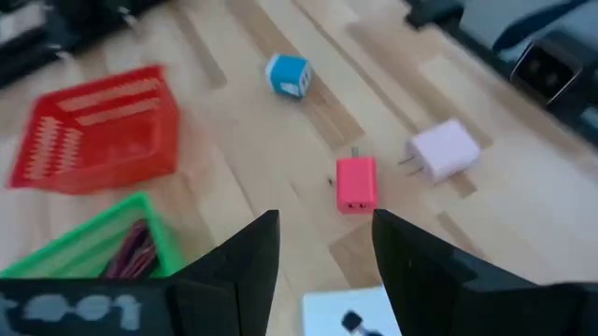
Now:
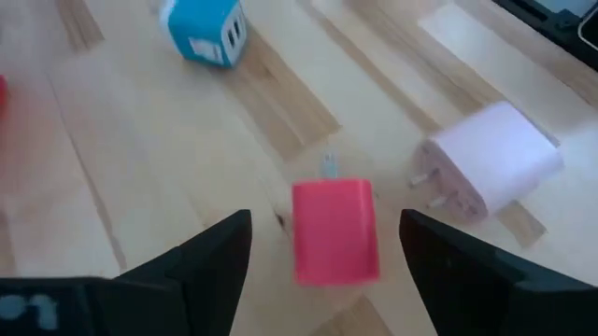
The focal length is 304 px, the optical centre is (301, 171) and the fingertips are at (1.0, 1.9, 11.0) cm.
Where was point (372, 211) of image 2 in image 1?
[373, 173]
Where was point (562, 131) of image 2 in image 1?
[496, 135]
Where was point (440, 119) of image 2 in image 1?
[423, 128]
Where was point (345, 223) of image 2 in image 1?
[362, 181]
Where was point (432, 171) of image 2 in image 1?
[411, 156]
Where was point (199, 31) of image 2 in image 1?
[286, 79]
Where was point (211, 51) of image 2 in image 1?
[292, 89]
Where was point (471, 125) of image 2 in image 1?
[431, 132]
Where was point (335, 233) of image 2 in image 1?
[356, 183]
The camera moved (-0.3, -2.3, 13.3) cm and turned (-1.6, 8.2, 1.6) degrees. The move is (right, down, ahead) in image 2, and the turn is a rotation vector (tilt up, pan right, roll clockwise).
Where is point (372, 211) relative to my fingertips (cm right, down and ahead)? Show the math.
Same point in image 1: (373, 173)
Lens distortion: small
Without the rotation = (373, 173) rotated by (1.6, -8.2, -1.6) degrees = (328, 163)
Shift in y = 163 - 211 = -48 px
Pixels from centre = 163 - 171 = -8 px
Depth = (focal length · move down - pixels from centre · move ahead) / shift = (304 · (-2.3) - (-8) · 13.3) / (-48) = (-699.2 - (-106.4)) / (-48) = -592.8 / (-48) = 12.3 cm
Right of the camera = (x - centre x) · depth / focal length = (372 - 301) · 12.3 / 304 = 2.9 cm
Down from the camera = (y - centre y) · depth / focal length = (211 - 171) · 12.3 / 304 = 1.6 cm
From the fingertips = (right, down, depth) - fingertips = (2.9, 1.6, 12.3) - (1.0, 1.9, 11.0) = (1.9, -0.3, 1.3) cm
Between the fingers? maybe
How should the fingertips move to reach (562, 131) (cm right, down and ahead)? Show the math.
Same point in image 1: (496, 135)
Lens distortion: small
Without the rotation = (496, 135) rotated by (1.6, -8.2, -1.6) degrees = (439, 125)
Shift in x = 439 - 562 = -123 px
Pixels from centre = 439 - 301 = 138 px
Depth = (focal length · move right - pixels from centre · move ahead) / shift = (304 · (-0.3) - 138 · 13.3) / (-123) = (-91.2 - 1835.4) / (-123) = -1926.6 / (-123) = 15.7 cm
Right of the camera ≈ 13.7 cm
Down from the camera ≈ -2.1 cm
From the fingertips = (right, down, depth) - fingertips = (13.7, -2.1, 15.7) - (1.0, 1.9, 11.0) = (12.7, -4.0, 4.7) cm
Between the fingers? no
